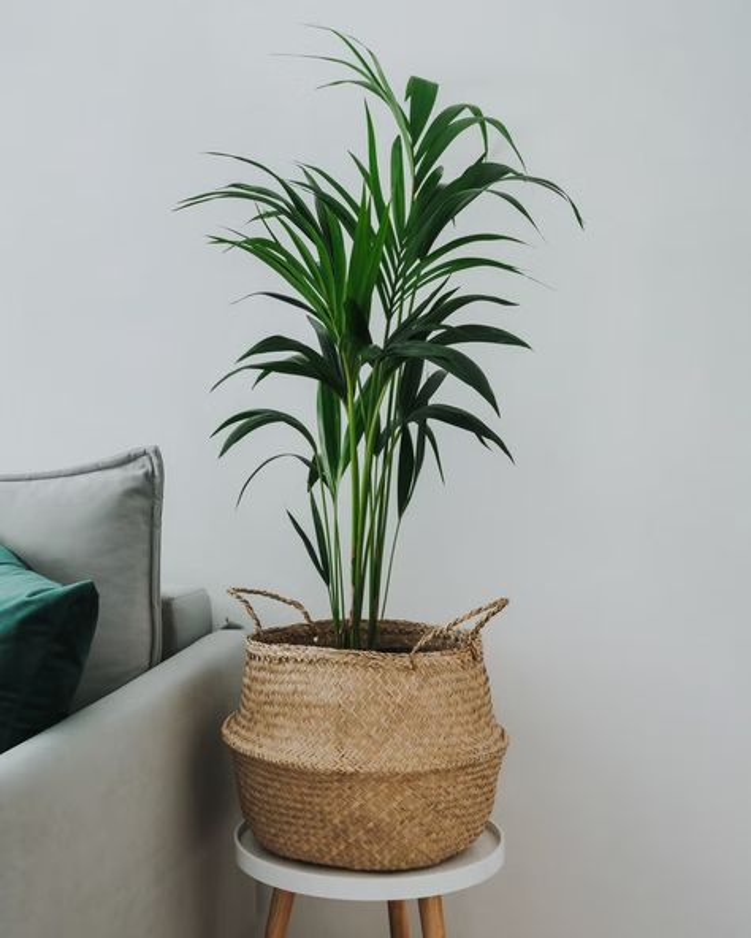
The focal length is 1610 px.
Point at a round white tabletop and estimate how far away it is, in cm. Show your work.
Position in the image: (371, 883)
Edge pixels: (244, 870), (501, 864)
Size in the image = √((501 - 244)² + (870 - 864)²) = 257 px
Real size ≈ 32.1 cm
Distance from the camera = focal length × real size / size in the image = 1610 × 32.1 / 257 = 201.1 cm
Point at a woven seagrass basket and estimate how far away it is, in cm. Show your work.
Position in the image: (365, 742)
Edge pixels: (222, 729), (501, 754)
Size in the image = √((501 - 222)² + (754 - 729)²) = 280 px
Real size ≈ 34.9 cm
Distance from the camera = focal length × real size / size in the image = 1610 × 34.9 / 280 = 200.7 cm
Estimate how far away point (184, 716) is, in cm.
211.5
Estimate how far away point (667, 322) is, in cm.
241.3
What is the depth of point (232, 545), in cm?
259.6
